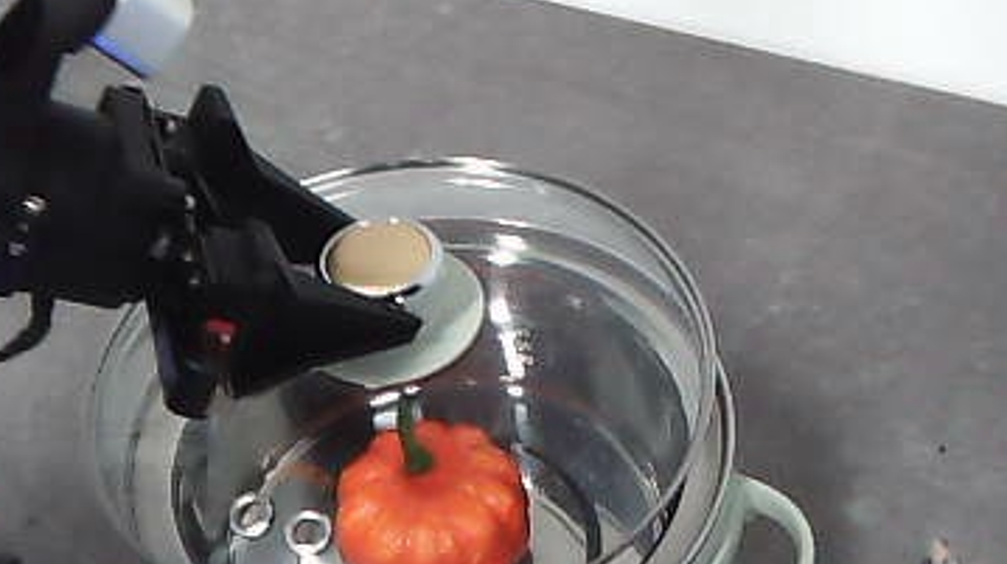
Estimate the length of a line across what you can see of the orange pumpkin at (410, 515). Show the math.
True size ≈ 8.0 cm
Endpoints: (337, 508), (530, 527)
Apparent size = sqrt((530 - 337)^2 + (527 - 508)^2) = 194 px
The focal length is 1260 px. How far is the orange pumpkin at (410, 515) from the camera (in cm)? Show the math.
Distance = focal length * true size / apparent size = 1260 * 8.0 / 194 = 52.0 cm
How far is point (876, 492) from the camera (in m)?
0.620
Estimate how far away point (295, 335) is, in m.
0.426
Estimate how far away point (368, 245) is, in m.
0.461
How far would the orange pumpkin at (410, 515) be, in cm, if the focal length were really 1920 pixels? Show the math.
Distance = focal length * true size / apparent size = 1920 * 8.0 / 194 = 79.2 cm
